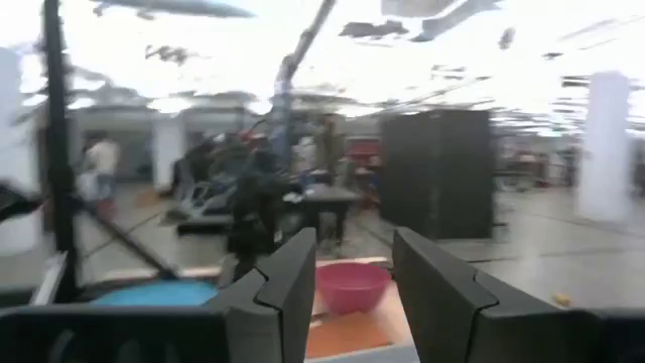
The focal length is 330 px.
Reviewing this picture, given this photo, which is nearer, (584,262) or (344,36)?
(584,262)

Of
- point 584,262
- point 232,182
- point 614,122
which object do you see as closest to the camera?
point 232,182

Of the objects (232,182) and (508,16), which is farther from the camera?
(508,16)

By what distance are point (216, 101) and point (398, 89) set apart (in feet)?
8.612

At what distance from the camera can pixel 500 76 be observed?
4.813 meters

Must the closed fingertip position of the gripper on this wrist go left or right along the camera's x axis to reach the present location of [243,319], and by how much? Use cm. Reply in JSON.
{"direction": "left", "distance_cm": 2.0}

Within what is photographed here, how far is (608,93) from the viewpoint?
4263 millimetres

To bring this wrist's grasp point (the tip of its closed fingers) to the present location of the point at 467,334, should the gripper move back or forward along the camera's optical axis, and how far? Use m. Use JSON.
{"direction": "back", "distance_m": 0.048}

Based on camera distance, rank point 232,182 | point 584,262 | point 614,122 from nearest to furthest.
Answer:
point 232,182, point 584,262, point 614,122

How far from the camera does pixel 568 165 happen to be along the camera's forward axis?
16.667ft

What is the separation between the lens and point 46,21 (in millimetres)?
637

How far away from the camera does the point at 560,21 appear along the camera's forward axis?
4.509 meters

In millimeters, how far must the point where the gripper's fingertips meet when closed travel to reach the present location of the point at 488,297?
52

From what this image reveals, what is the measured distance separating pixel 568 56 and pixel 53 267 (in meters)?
6.025

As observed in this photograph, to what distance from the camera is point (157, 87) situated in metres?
4.353

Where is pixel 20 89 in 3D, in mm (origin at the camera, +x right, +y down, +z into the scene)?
(-2623, -829, 2813)

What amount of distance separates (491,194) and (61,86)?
450.6cm

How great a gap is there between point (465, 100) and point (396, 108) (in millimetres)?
1038

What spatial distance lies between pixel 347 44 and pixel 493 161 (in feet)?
8.396

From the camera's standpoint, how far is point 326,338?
560 millimetres

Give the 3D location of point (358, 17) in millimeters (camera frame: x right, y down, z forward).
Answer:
(491, -2345, 4573)

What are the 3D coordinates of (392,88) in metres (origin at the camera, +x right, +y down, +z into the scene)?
(1.023, -1.426, 4.831)

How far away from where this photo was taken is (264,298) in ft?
0.200

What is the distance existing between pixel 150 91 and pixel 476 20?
4.634m

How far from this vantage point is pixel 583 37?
450.3cm

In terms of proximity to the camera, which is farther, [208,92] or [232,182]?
[208,92]

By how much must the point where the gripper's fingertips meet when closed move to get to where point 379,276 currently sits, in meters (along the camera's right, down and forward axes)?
(0.110, 0.179, 0.596)
